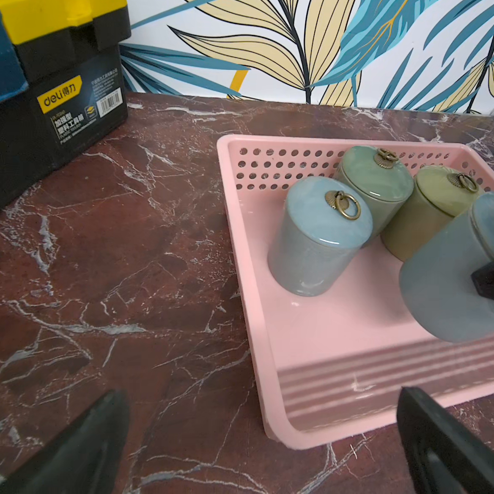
(1) Tell me the sideways distance I'd have to cover to line up with the blue tea canister at pixel (326,226). I need it in cm. Positive means right.
Solution: 5.3
(2) what's the forward distance to the blue tea canister at pixel (326,226) from the fingertips along the gripper's pointing direction
I need it in cm.
Solution: 14.9
(3) Would you say the green canister at pixel (445,193) is left or right of the gripper?
Solution: right
(4) Check the distance from my fingertips to the pink basket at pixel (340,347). I need it in cm.
Solution: 19.7
